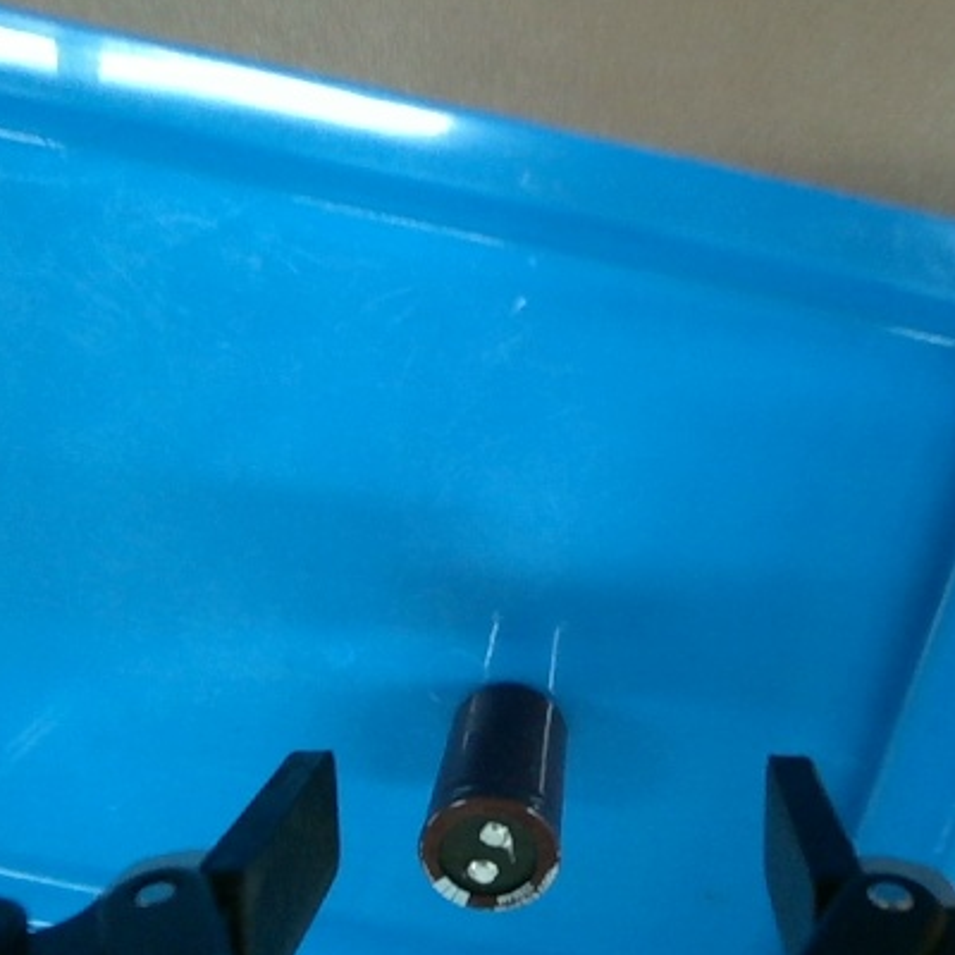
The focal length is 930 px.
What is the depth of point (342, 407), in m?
0.21
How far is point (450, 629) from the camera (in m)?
0.23
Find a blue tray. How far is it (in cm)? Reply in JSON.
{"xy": [261, 385], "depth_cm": 20.8}
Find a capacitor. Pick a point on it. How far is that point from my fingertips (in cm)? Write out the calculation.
Where the fingertips would meet: at (548, 823), depth: about 16.4 cm
Capacitor: at (490, 843), depth: about 18.9 cm
Forward = object depth - fingertip depth = 18.9 - 16.4 = 2.5 cm
Right of the fingertips: about -1.4 cm
Down from the fingertips: about 1.4 cm
Straight-line distance = sqrt(forward^2 + right^2 + down^2) = sqrt(2.5^2 + (-1.4)^2 + 1.4^2) = 3.2 cm
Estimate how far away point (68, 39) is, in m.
0.16
